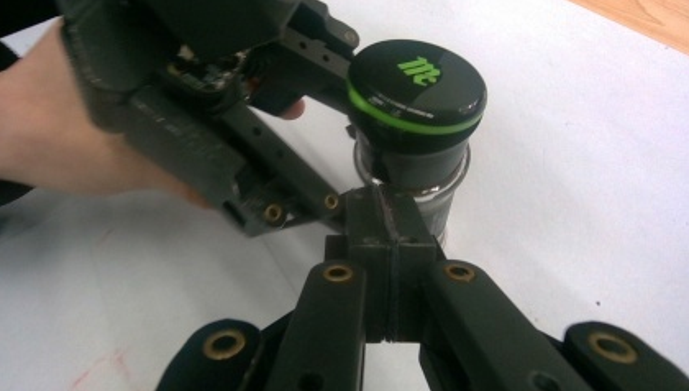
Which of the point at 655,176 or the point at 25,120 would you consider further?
the point at 655,176

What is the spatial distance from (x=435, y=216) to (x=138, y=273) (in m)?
0.17

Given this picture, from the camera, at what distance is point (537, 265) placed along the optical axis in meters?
0.18

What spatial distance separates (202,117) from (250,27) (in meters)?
0.03

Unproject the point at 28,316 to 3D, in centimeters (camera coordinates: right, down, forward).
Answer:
(-17.5, 6.7, 19.6)

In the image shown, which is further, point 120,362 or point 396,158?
point 120,362

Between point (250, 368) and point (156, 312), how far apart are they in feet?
0.55

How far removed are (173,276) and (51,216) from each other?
104 mm

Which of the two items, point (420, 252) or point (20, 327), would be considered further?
point (20, 327)

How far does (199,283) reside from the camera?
19.5cm

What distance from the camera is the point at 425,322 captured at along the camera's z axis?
7.6 centimetres

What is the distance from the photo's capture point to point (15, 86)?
127mm

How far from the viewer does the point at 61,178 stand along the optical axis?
13.6 centimetres

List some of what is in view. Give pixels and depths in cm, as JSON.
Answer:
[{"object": "jar", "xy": [443, 204], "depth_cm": 11.5}, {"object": "black lid", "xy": [417, 89], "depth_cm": 9.6}]

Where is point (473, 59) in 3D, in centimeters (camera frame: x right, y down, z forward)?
(9.4, -9.8, 25.8)

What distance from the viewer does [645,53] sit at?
24.2cm

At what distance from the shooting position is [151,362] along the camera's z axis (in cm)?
17.7

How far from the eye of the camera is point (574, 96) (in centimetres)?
23.1
